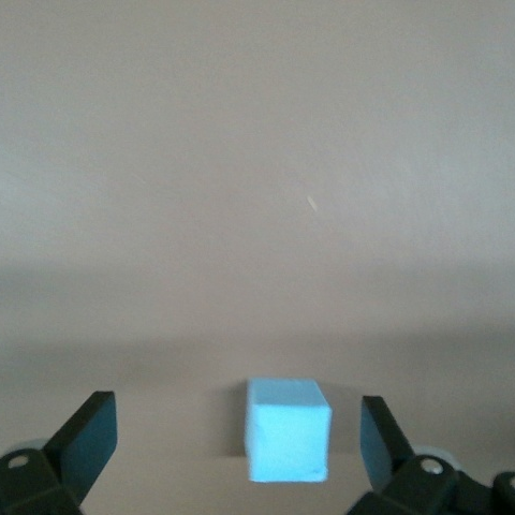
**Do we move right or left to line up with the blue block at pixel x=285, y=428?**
right

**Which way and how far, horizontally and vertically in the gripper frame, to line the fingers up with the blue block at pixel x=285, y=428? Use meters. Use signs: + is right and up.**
0.026, -0.075

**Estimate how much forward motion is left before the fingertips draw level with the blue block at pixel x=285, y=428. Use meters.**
0.140

